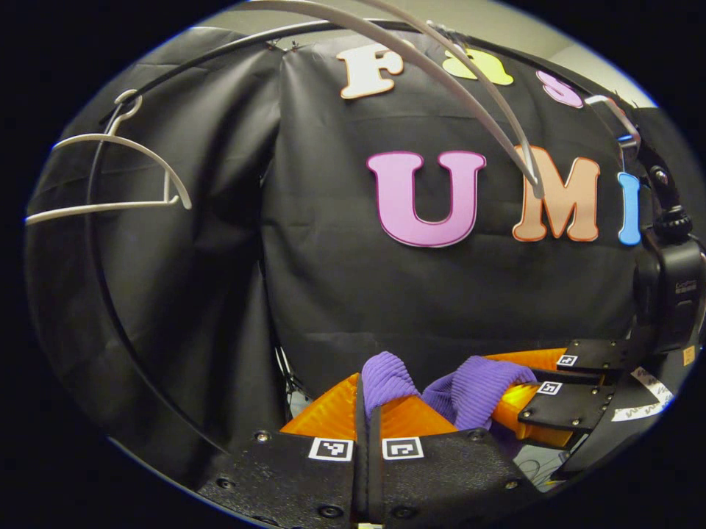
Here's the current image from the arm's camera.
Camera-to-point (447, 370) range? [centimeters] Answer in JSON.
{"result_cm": 60.4}
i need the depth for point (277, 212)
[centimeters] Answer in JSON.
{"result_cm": 67.1}
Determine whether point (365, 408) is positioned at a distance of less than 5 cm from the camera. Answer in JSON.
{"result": false}
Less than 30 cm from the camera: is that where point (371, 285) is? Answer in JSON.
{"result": false}
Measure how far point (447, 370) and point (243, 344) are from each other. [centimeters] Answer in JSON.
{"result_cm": 60.2}
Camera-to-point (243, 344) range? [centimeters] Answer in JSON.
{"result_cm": 57.1}
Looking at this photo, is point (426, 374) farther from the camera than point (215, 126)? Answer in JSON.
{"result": true}
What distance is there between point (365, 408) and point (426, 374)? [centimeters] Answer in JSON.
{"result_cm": 64.1}
